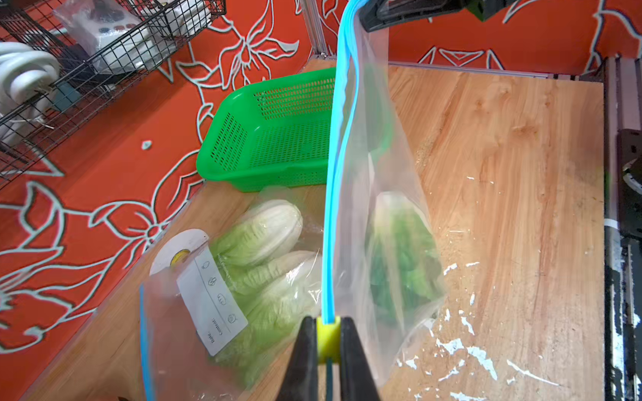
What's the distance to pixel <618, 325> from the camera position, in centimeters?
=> 30.0 centimeters
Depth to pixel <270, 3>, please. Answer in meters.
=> 0.660 meters
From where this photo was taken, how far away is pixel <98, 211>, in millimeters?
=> 466 millimeters
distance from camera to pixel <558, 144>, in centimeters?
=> 44.4 centimeters
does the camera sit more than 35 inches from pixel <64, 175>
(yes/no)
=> No
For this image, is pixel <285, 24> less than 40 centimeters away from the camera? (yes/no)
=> No
